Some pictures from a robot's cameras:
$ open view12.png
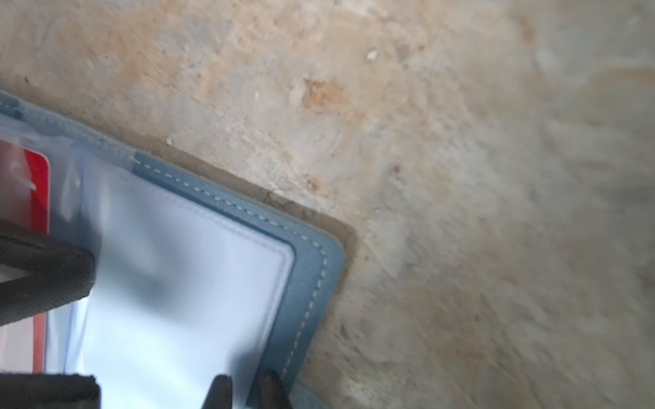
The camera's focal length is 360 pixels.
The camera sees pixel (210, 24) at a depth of 3 in.
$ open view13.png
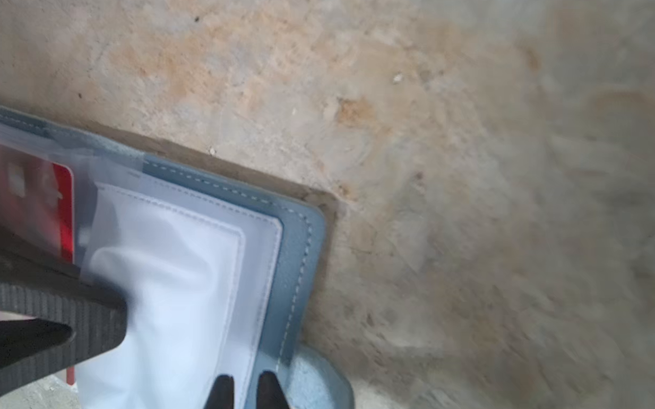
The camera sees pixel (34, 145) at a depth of 4 in.
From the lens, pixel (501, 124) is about 4 in away.
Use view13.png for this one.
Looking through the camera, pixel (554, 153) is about 4 in away.
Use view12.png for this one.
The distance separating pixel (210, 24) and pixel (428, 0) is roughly 2 in.
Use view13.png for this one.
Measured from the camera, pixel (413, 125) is 4 in away.
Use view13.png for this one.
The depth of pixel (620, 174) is 3 in.
